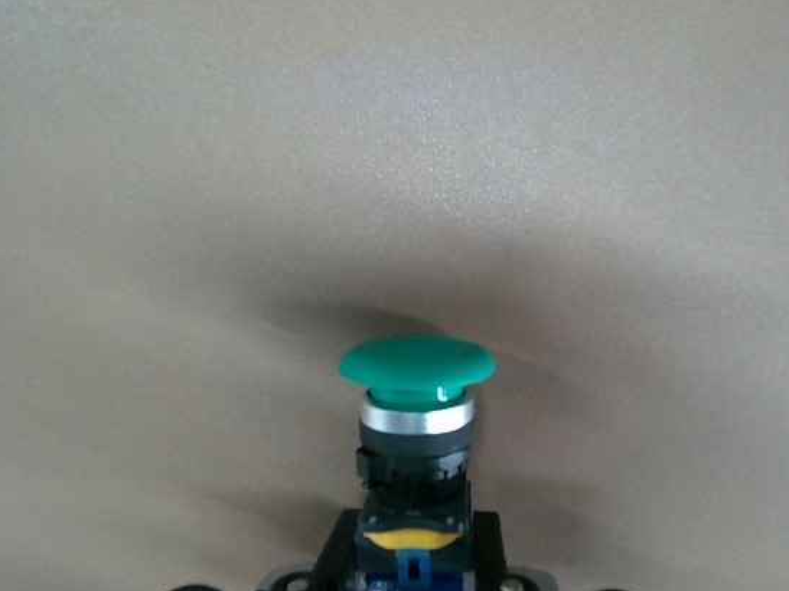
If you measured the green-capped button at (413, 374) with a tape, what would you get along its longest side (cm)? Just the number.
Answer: 3.7
